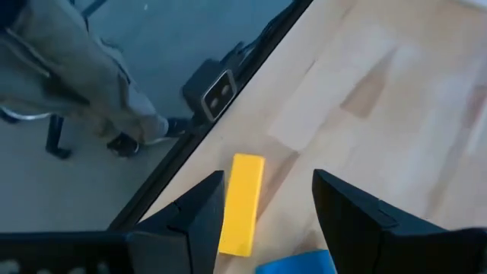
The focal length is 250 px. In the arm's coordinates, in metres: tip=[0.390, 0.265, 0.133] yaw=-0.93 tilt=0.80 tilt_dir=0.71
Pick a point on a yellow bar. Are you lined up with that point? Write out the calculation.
Yellow bar: at (240, 203)
Going straight down, the gripper lands at: (270, 218)
Error right in the picture ~ -0.027 m
Error up in the picture ~ 0.011 m
Picture right, in the arm's axes = (cos(yaw), sin(yaw)) = (cos(-0.93), sin(-0.93)) = (0.598, -0.802)
Picture up, in the arm's axes = (-sin(yaw), cos(yaw)) = (0.802, 0.598)
Move = error right * picture right + error up * picture up = -0.027 * (0.598, -0.802) + 0.011 * (0.802, 0.598) = (-0.007, 0.028) m
Target = tip + move = (0.390, 0.265) + (-0.007, 0.028) = (0.383, 0.293) m
Length of the move = sqrt((-0.007)**2 + 0.028**2) = 0.029 m
Lined up (within 0.02 m)? 0.029 >= 0.02, so no
